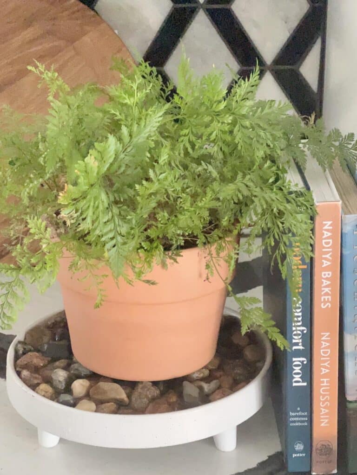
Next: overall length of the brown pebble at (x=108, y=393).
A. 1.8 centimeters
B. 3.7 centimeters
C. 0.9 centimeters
B
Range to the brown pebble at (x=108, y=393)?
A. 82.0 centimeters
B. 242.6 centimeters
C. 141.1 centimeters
A
